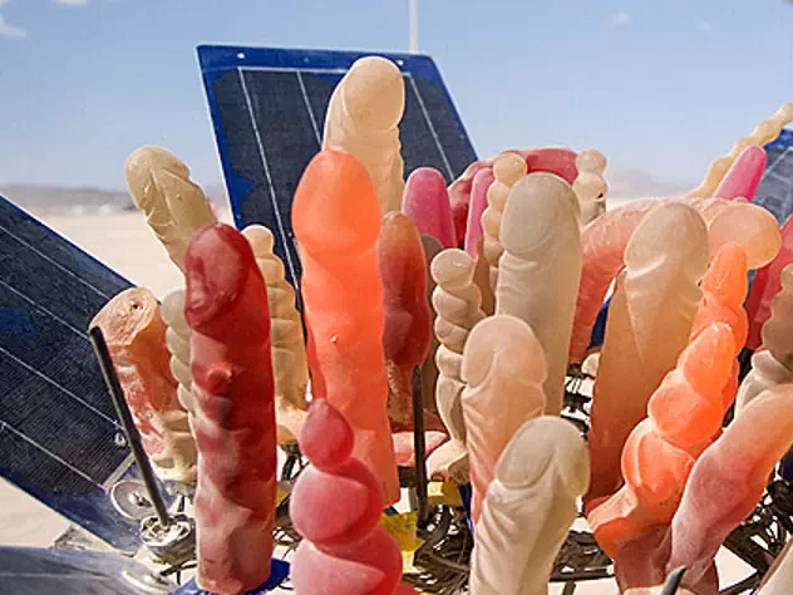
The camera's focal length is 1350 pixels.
Could you estimate how far the metal rod at pixel (129, 424) is from the camera?
0.708m

Now find how far the metal rod at pixel (129, 424) is from the blue solar panel at pixel (296, 121).
0.429m

Depth-wise, which is further back, the blue solar panel at pixel (296, 121) or pixel (715, 483)?
the blue solar panel at pixel (296, 121)

Tell me: pixel (295, 131) or pixel (315, 211), which is nearer the camera?
pixel (315, 211)

